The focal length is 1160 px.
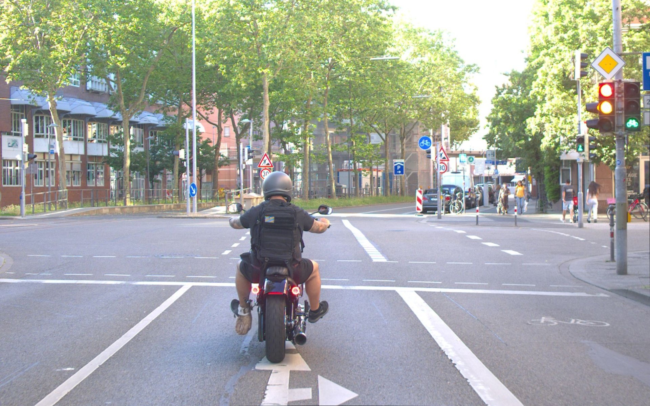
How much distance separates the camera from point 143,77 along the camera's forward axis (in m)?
74.1

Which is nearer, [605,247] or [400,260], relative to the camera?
[400,260]

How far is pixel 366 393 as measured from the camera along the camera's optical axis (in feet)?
27.7

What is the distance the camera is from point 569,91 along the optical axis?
151 ft

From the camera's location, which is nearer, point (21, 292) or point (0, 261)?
point (21, 292)

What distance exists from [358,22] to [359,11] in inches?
30.5

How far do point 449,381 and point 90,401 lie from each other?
2.69 meters

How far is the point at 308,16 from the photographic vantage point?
56694mm

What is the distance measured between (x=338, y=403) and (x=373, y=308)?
235 inches

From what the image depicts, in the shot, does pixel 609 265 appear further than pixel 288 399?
Yes

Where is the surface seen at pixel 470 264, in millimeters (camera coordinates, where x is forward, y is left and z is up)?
(20926, -2671, -1167)

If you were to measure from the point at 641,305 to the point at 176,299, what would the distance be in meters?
5.86

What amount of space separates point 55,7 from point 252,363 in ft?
171

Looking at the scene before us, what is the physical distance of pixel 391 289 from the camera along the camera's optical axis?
16110mm

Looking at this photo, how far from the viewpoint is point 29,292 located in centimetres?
1589

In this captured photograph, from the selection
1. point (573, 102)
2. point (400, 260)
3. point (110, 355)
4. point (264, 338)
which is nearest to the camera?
point (264, 338)

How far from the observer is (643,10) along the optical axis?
48.2 meters

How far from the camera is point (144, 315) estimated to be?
42.9 ft

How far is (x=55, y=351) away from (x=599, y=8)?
1633 inches

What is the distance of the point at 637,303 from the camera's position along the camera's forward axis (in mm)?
14603

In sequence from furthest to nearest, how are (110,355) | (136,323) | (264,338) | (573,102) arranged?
(573,102), (136,323), (110,355), (264,338)

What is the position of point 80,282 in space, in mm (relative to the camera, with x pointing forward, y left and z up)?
(17268, 3613, -1227)

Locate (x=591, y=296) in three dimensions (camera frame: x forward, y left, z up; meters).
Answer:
(15.47, -3.58, -1.29)
